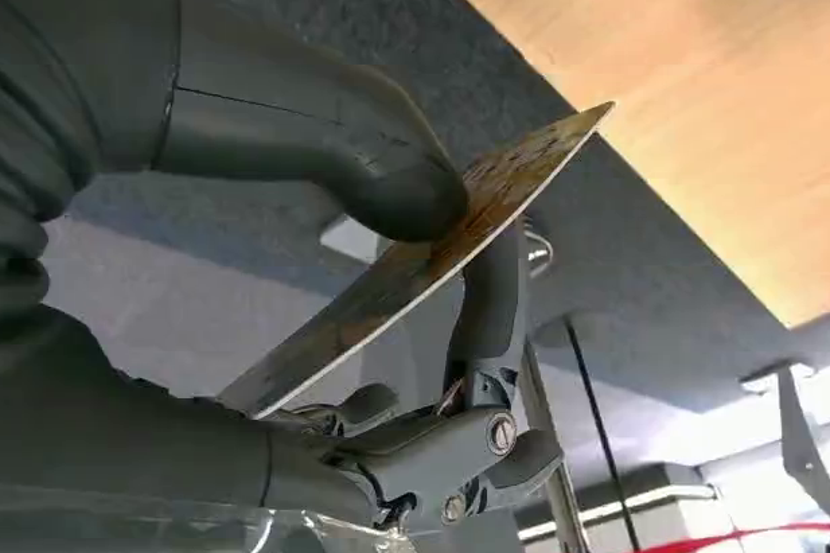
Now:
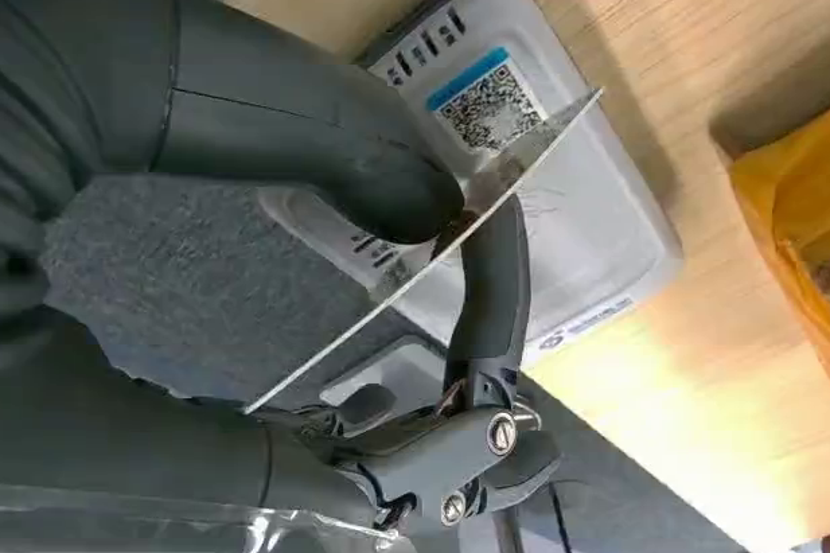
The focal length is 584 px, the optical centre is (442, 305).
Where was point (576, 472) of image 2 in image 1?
[590, 302]
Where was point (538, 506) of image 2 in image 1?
[554, 339]
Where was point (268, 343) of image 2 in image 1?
[252, 185]
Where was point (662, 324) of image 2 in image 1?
out of view
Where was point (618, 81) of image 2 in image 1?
out of view
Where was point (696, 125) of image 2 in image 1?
out of view
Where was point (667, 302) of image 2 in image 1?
out of view
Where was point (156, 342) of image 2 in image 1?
[133, 193]
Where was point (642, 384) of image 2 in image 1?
[655, 44]
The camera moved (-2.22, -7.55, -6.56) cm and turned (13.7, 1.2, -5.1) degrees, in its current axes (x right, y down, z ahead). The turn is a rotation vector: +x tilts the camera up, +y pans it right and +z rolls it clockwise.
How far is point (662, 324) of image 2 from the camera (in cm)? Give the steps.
In image 1: out of view, so can't triangulate
Depth: about 26.1 cm
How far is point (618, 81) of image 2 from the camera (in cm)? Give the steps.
In image 1: out of view, so can't triangulate
Depth: about 17.2 cm
